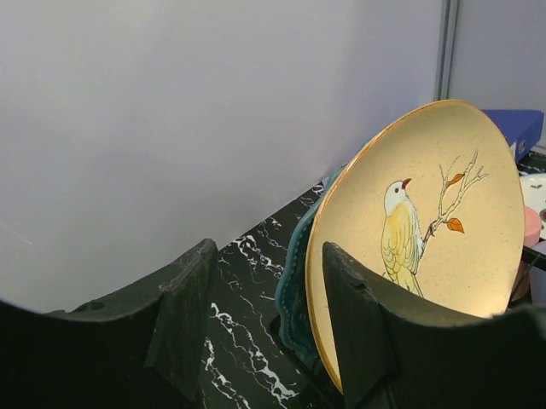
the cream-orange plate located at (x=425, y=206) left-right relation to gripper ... right
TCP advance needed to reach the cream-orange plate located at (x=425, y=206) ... 6.4cm
